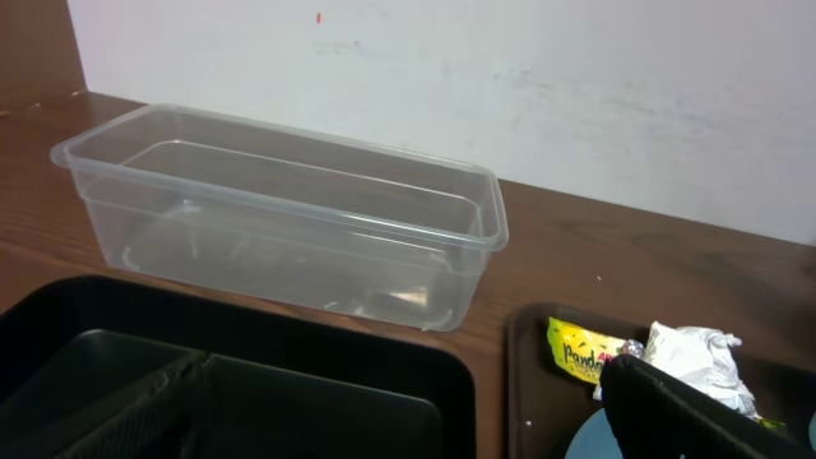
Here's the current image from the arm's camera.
The along-axis distance from the fingertips to the black tray at [335, 393] works out to 123 mm.
In the gripper's frame, the black tray at [335, 393] sits relative to its pointing line, up or down, at 140 mm down.
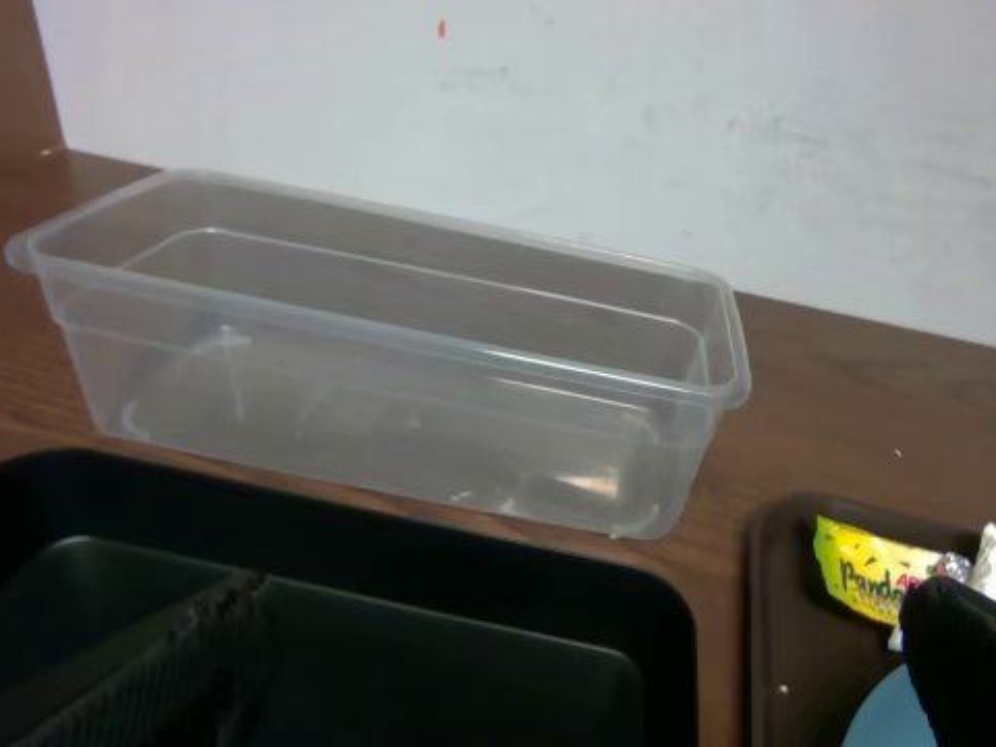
The along-axis distance from the fingertips to the black tray at [469, 640] works out to 123 mm.
In the gripper's frame, the black tray at [469, 640] sits relative to its pointing line, up or down, at 140 mm down.
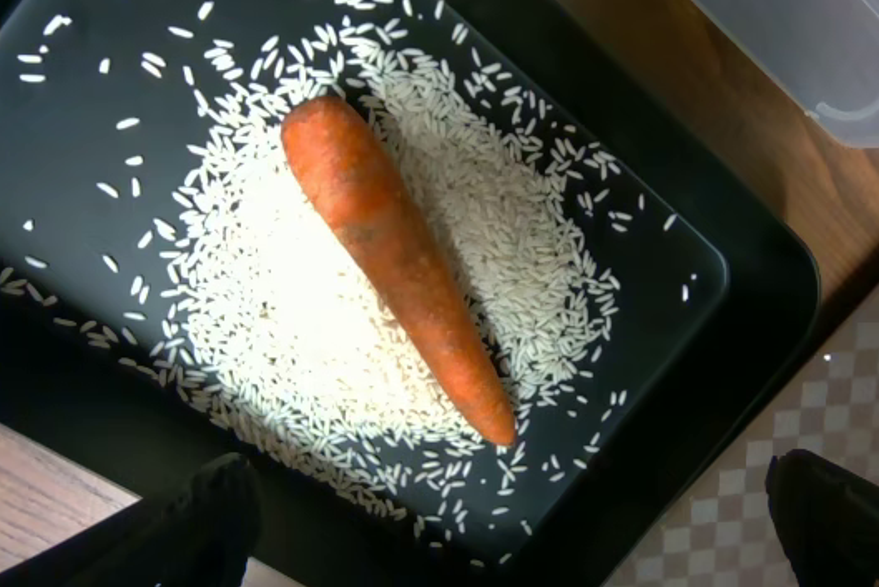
The along-axis distance from the fingertips to the carrot at [343, 167] works out to 87 mm.
In the gripper's frame, the carrot at [343, 167] sits relative to its pointing line, up or down, at 35 mm up.
